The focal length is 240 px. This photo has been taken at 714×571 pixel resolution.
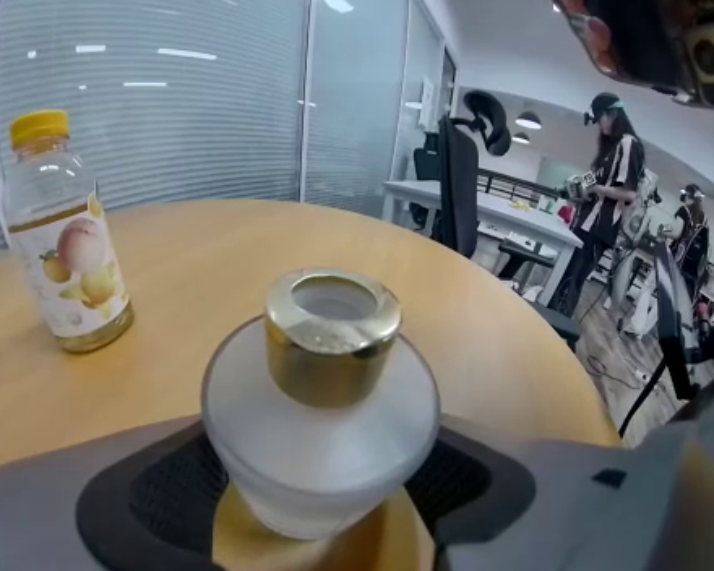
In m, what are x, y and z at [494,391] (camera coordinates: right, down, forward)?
(0.101, 0.075, 0.161)

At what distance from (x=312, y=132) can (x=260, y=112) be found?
31.1cm

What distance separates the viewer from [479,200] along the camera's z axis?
1249 millimetres

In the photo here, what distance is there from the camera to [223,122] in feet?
2.169

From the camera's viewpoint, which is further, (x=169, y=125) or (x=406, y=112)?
(x=406, y=112)

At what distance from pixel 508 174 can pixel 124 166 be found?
15.840 feet

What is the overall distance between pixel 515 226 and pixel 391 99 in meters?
1.278

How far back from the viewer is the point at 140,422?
0.091 m

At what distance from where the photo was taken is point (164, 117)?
0.494m

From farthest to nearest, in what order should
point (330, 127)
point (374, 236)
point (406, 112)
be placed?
1. point (406, 112)
2. point (330, 127)
3. point (374, 236)

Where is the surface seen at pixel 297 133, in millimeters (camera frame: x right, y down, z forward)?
(-242, -677, 969)

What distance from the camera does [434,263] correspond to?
0.355m

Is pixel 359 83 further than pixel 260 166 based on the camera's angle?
Yes

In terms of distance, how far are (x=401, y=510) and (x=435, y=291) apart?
22.4cm

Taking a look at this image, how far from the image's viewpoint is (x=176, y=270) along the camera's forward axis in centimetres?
23.7

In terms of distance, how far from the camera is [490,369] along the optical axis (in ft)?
0.596

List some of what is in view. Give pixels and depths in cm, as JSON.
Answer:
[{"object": "container", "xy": [317, 424], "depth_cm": 4.8}, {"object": "shiny gold collar", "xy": [333, 339], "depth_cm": 4.5}]

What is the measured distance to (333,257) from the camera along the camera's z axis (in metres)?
0.323
